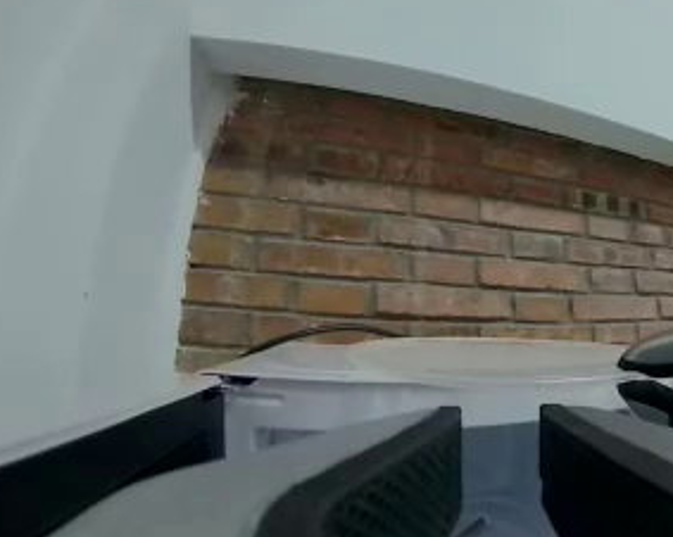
Are the camera and pixel [450, 79] separated by more than 300 millimetres?
yes
Compute the depth of pixel [598, 443] in camera coordinates. (Unit: millimetres) A rough figure will do.
Roughly 69 millimetres.
Next, the distance between pixel [626, 139] and pixel [315, 222]. (Unit: millimetres) A rough figure will do.
Around 615 millimetres, point to point.
